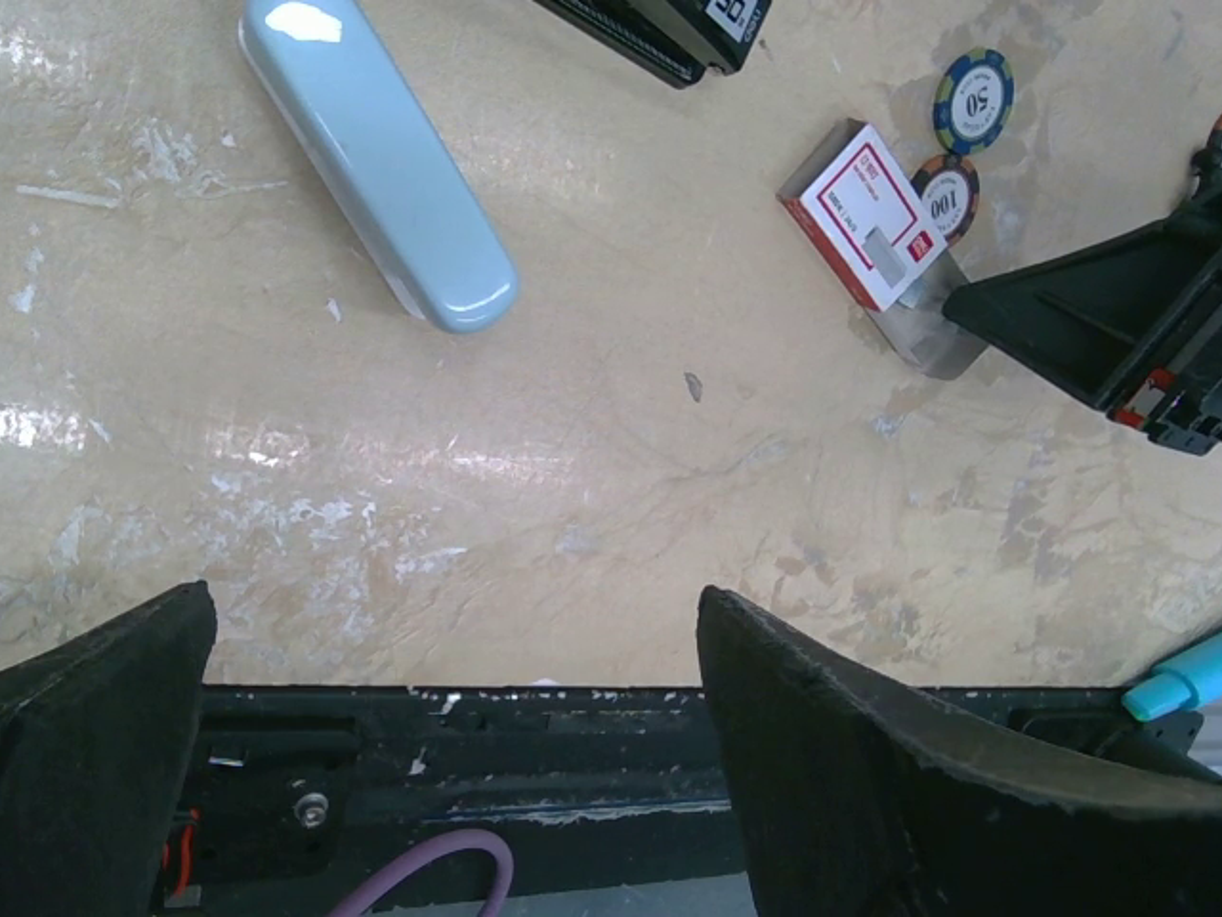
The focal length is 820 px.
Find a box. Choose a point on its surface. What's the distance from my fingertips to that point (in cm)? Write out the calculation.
Where the fingertips would meet: at (455, 601), depth ≈ 14.8 cm
Box: at (848, 199), depth ≈ 30.6 cm
Ahead = object depth - fingertip depth = 30.6 - 14.8 = 15.8 cm
Right of the fingertips ≈ 13.9 cm
Down from the fingertips ≈ -12.4 cm
Straight-line distance = √(ahead² + right² + down²) = √(15.8² + 13.9² + (-12.4)²) = 24.4 cm
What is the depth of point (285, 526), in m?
0.289
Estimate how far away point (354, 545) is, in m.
0.301
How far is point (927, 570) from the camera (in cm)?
42.5
